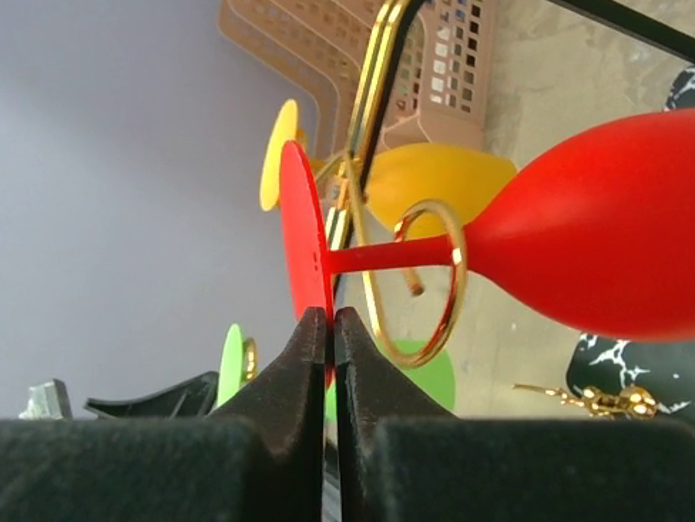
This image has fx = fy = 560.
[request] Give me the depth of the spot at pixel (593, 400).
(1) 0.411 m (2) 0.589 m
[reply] 1
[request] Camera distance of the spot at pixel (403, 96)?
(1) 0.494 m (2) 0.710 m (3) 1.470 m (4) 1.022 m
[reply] 2
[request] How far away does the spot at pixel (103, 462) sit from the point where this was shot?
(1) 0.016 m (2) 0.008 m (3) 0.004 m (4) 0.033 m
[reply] 4
